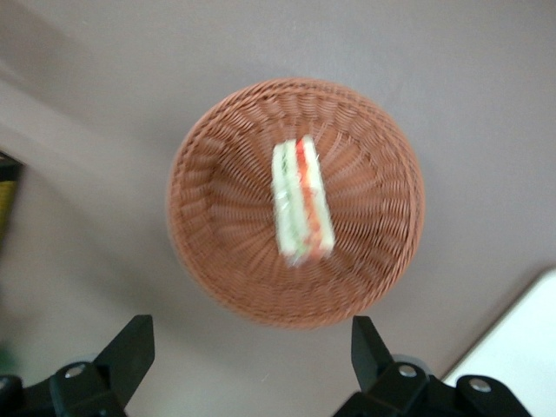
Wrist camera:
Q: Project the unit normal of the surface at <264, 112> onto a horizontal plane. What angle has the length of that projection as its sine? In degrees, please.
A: 55°.
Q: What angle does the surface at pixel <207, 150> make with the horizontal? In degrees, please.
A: 61°.
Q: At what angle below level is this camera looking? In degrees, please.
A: 75°.
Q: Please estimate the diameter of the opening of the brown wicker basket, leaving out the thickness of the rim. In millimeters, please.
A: 274mm.
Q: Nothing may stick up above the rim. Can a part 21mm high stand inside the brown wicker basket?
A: Yes.
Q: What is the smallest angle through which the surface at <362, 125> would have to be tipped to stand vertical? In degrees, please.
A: 32°.
